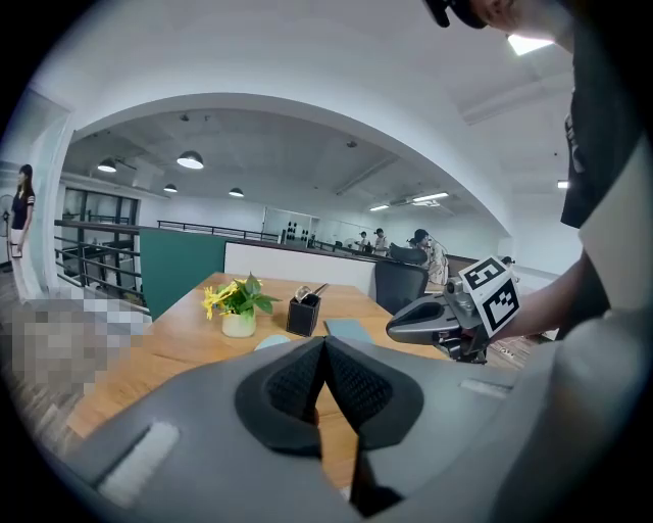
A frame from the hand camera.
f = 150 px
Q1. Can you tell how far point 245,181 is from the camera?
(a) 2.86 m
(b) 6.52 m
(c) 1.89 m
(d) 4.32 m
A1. (d) 4.32 m

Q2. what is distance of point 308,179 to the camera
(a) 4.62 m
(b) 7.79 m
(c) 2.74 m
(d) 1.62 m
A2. (a) 4.62 m

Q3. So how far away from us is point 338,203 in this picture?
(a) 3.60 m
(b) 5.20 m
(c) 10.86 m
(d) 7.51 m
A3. (b) 5.20 m

